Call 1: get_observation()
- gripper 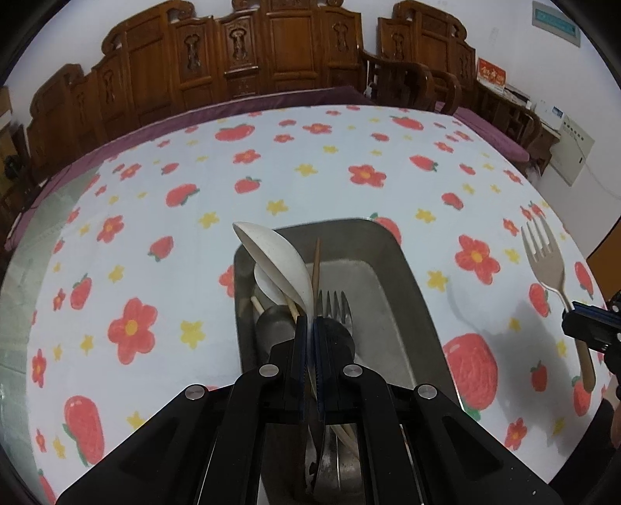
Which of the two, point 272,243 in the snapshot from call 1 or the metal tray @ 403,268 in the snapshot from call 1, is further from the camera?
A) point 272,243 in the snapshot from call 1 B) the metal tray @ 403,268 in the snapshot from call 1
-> B) the metal tray @ 403,268 in the snapshot from call 1
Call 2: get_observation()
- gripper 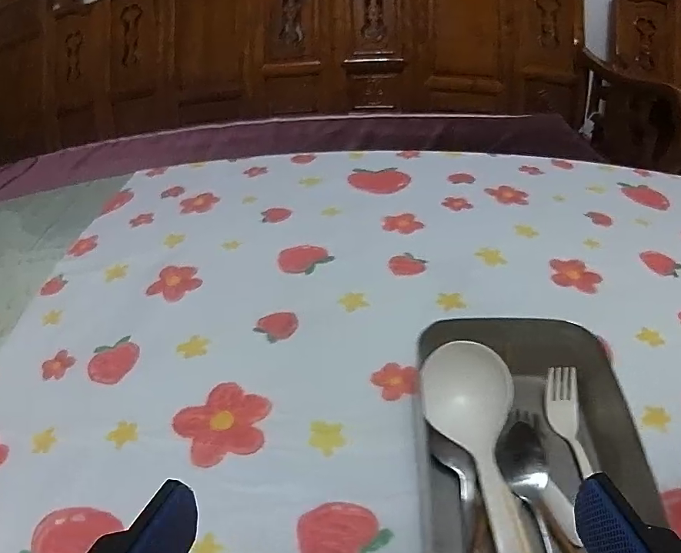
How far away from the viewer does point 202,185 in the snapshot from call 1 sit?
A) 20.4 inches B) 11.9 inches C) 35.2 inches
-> B) 11.9 inches
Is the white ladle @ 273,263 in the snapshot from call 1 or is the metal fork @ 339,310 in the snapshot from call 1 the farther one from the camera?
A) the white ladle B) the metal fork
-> B) the metal fork
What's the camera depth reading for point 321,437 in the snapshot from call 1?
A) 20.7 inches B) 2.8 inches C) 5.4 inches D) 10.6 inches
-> C) 5.4 inches
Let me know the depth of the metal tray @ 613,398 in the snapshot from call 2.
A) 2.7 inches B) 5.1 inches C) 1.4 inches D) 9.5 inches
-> D) 9.5 inches
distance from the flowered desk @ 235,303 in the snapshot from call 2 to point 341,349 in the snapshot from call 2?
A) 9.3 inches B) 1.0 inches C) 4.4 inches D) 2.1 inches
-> C) 4.4 inches
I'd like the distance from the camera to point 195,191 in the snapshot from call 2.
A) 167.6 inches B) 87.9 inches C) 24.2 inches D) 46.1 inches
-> C) 24.2 inches
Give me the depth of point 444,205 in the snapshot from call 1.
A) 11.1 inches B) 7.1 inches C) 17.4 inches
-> A) 11.1 inches
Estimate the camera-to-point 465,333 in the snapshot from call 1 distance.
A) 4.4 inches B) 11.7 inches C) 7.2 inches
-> C) 7.2 inches
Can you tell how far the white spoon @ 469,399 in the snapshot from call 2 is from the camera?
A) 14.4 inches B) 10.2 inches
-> B) 10.2 inches
